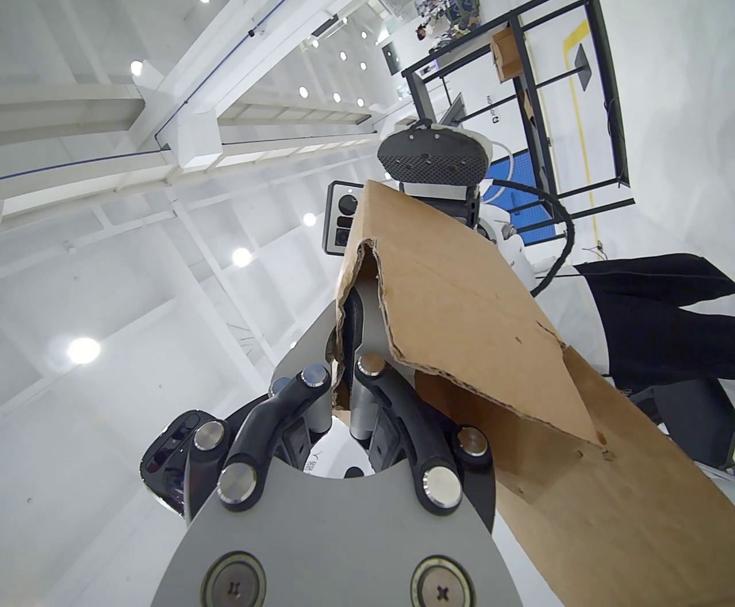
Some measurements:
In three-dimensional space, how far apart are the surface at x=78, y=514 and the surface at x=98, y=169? 2.976 m
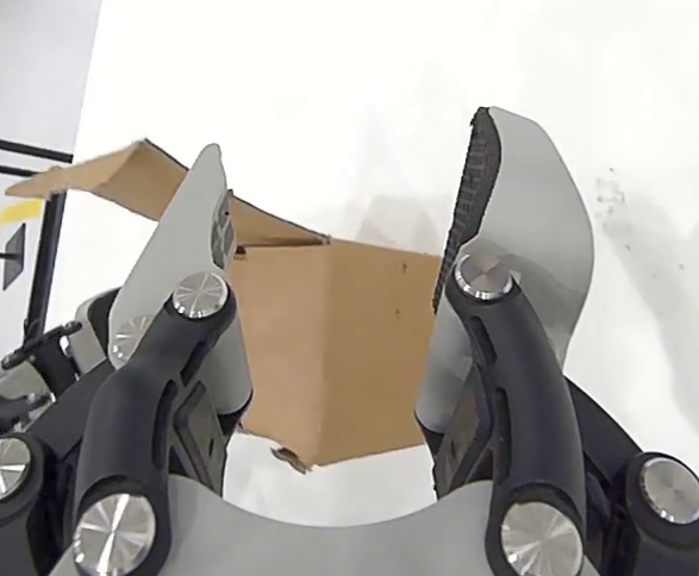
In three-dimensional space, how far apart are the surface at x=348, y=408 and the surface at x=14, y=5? 3.758 m
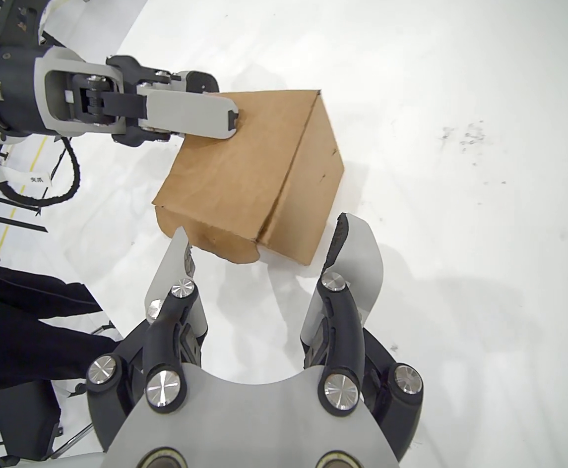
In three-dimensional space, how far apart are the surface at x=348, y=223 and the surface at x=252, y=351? 0.136 m
